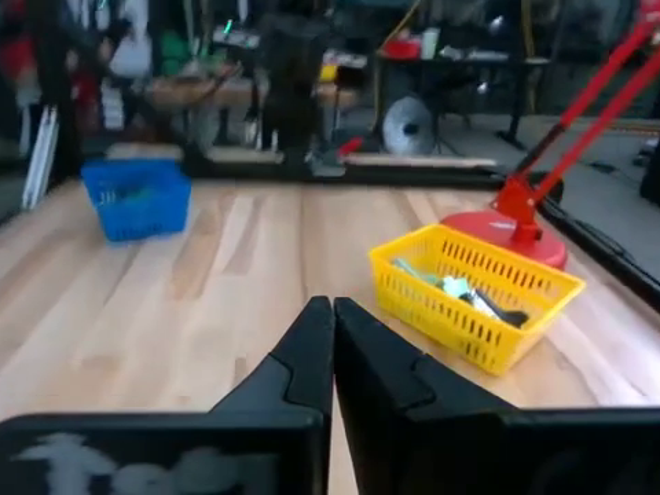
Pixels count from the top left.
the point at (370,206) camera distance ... 25.9 in
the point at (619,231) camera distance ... 116.0 in
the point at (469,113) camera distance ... 171.2 in
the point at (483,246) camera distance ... 17.5 in
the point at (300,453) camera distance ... 1.4 in
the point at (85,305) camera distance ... 15.8 in
